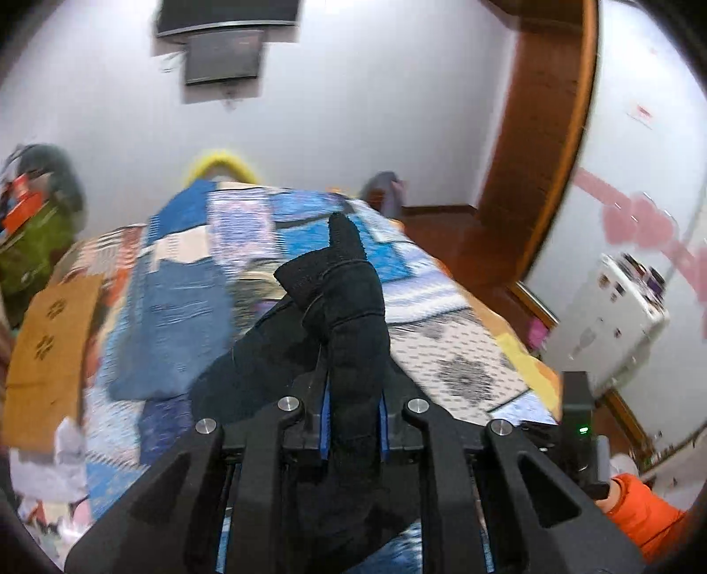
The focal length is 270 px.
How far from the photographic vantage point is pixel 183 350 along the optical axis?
1.215 ft

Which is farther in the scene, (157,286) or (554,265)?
(554,265)

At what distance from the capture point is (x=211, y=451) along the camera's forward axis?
0.057m

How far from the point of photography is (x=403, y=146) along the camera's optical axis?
168.7cm

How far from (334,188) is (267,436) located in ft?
5.772

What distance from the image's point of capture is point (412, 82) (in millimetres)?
1370

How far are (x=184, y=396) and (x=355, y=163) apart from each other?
1.649m

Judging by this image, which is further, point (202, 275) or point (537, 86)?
point (537, 86)

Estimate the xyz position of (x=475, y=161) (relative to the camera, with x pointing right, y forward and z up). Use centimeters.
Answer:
(106.6, 205.4, 109.4)

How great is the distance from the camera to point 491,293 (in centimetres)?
145.8

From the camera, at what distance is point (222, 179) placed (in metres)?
1.291

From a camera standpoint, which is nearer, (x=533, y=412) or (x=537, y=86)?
(x=533, y=412)

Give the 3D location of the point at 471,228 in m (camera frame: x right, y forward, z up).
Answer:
(0.986, 2.113, 0.485)

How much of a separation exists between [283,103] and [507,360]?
1.500 metres

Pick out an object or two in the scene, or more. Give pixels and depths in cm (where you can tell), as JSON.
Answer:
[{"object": "pants", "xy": [354, 317], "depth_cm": 9.9}, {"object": "white appliance", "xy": [610, 317]}, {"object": "brown board", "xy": [44, 345]}, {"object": "folded blue denim garment", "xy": [176, 308], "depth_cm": 43.4}]

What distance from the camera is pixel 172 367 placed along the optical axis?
0.343 m

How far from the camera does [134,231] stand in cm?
70.5

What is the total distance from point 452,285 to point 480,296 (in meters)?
1.018
